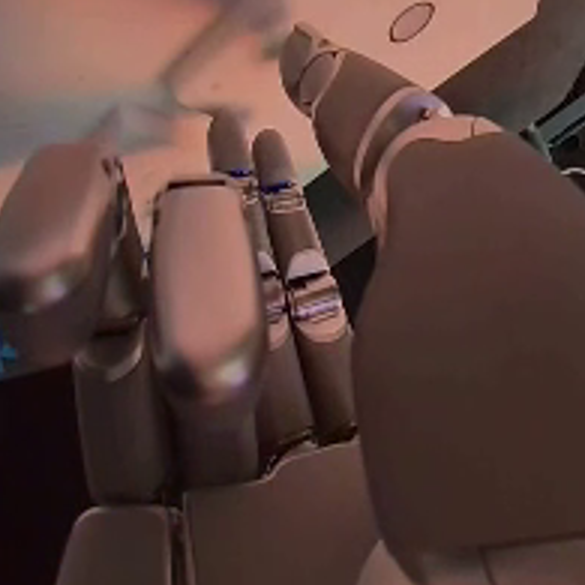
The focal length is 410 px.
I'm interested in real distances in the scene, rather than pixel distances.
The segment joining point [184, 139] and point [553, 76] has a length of 0.42 m.
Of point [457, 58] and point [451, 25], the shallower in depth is point [451, 25].
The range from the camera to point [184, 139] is 0.15 m.
